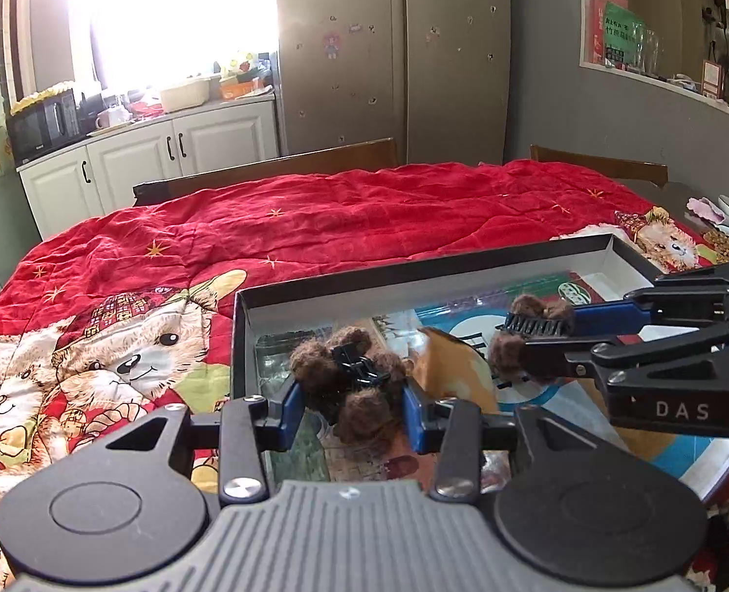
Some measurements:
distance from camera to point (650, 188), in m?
Roughly 0.562 metres.

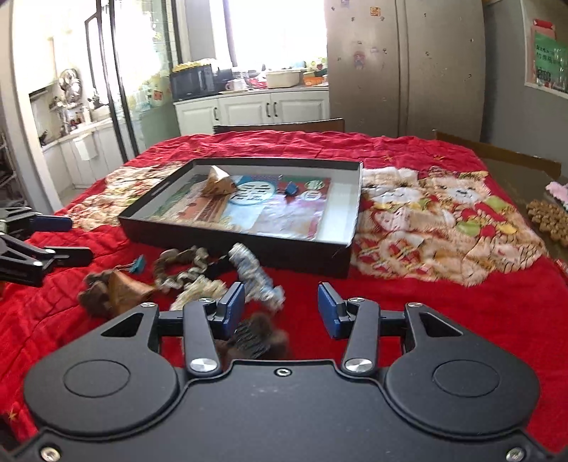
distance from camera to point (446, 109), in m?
Roughly 1.124 metres.

